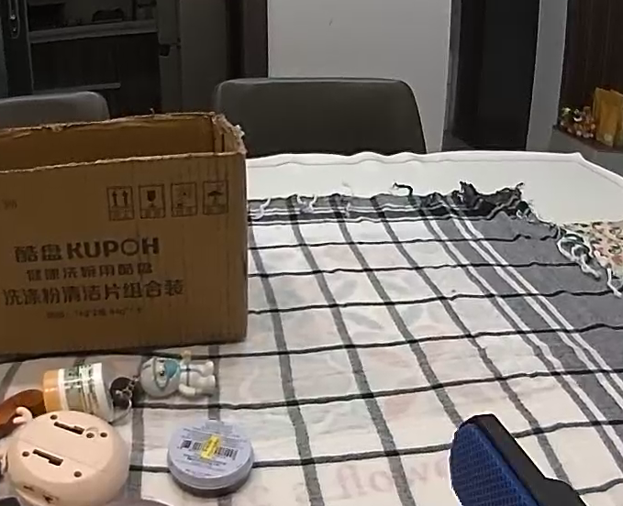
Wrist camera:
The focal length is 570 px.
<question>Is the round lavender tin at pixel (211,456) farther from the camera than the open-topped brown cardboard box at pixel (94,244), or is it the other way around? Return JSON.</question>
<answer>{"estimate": "open-topped brown cardboard box"}</answer>
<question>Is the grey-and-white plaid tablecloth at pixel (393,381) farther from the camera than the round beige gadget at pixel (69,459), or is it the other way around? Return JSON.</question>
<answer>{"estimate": "grey-and-white plaid tablecloth"}</answer>
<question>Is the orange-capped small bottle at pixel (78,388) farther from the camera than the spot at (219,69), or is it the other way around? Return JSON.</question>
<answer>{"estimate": "spot at (219,69)"}</answer>
